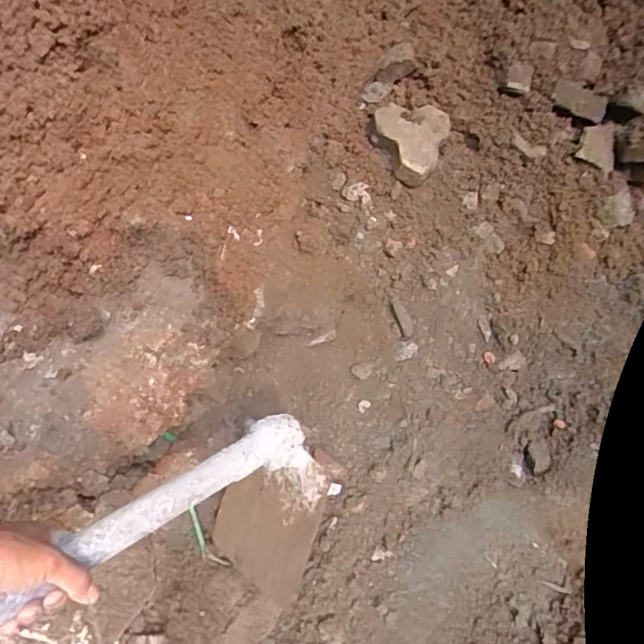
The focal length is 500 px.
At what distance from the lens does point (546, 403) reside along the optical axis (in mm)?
1026

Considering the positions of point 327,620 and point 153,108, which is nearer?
point 327,620

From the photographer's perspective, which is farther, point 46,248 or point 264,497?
point 46,248

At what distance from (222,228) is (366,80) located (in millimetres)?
519

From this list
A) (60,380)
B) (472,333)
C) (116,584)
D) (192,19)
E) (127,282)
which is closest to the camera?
(116,584)

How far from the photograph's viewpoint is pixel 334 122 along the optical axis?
1.094 meters

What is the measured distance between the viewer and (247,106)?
43.18 inches

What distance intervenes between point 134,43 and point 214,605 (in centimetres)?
111.6

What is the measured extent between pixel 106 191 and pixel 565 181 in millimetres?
937

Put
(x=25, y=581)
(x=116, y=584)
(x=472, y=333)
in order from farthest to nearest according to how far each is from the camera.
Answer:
(x=472, y=333), (x=116, y=584), (x=25, y=581)

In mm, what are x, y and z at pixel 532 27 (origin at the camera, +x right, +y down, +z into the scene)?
(447, -626, 1064)

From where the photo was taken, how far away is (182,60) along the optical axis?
3.687 ft

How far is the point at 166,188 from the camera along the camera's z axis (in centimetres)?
93.0

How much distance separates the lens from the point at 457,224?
1.077 meters

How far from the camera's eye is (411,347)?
1.020 meters

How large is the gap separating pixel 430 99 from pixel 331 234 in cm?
40.1

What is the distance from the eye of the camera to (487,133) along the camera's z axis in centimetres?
110.4

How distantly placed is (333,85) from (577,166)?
565mm

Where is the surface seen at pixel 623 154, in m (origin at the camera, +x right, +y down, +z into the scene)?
(0.672, -0.374, 1.115)

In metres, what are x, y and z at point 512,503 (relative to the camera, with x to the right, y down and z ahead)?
(0.340, 0.326, 0.896)

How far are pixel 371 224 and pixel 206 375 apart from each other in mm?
485

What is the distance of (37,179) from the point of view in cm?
95.7
